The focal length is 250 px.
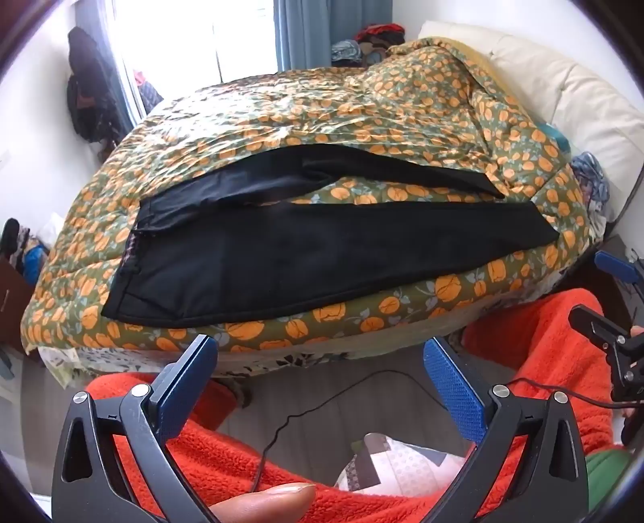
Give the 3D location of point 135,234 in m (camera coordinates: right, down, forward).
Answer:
(-0.388, -0.068, 0.417)

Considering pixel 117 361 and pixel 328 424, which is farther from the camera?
pixel 328 424

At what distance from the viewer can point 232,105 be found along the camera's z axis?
92.8 centimetres

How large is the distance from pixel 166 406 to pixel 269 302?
0.893ft

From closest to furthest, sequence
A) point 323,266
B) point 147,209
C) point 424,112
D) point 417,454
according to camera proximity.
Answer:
point 417,454 < point 323,266 < point 147,209 < point 424,112

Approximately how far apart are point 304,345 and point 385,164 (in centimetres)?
38.8

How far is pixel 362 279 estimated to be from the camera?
34.4cm

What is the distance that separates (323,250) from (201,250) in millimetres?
203

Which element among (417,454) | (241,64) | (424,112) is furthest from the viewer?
(241,64)

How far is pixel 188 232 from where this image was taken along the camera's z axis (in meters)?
0.413

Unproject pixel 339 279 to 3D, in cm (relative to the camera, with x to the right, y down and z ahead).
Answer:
(2.9, 1.9, 34.7)

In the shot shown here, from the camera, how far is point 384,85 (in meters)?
0.953

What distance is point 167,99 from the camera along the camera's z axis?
128.0 cm

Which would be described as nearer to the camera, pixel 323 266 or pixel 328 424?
pixel 323 266

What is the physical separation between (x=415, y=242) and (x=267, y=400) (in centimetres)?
59.8

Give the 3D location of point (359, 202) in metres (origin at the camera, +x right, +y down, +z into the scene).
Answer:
(0.073, -0.117, 0.441)

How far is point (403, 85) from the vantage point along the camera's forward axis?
2.921 feet

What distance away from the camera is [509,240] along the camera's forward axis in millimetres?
387

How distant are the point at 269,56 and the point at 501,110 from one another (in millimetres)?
2761

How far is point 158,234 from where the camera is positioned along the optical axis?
1.365 feet

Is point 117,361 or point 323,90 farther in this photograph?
point 323,90

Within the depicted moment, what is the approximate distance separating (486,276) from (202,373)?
1.416ft

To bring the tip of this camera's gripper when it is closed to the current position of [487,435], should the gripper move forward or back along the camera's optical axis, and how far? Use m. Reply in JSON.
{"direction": "back", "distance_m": 0.085}

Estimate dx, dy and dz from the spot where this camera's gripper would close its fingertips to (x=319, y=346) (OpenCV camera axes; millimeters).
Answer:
(1, 96, 257)

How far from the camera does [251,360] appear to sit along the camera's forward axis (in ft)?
1.360

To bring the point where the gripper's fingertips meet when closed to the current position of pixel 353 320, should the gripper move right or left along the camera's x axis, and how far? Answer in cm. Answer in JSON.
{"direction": "right", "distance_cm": 4.7}

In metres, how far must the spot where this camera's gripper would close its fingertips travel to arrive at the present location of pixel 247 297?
0.227
